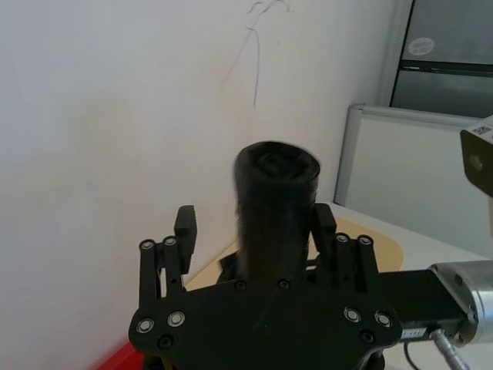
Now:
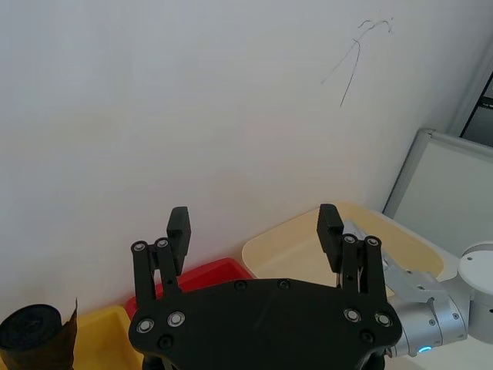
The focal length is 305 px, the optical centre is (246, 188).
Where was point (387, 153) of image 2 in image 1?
[322, 140]
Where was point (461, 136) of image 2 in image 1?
[390, 104]
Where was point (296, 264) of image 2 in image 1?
hidden
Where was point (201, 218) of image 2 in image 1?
[110, 288]
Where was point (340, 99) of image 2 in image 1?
[251, 98]
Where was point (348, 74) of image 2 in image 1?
[252, 68]
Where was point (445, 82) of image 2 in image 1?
[363, 53]
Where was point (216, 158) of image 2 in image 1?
[105, 213]
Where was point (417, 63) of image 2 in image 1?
[329, 39]
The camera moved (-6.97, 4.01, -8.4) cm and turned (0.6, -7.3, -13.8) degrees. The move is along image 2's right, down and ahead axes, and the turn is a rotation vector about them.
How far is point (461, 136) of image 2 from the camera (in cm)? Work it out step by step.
Same point in image 1: (390, 104)
Lens distortion: small
Without the rotation = (390, 104) rotated by (-0.6, 7.3, 13.8) degrees = (457, 145)
Parallax in y = 145 − 136 = 9 px, too small to triangulate
Depth ≈ 100.4 cm
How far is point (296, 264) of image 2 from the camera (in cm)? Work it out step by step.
Same point in image 1: hidden, so can't triangulate
Depth ≈ 60.3 cm
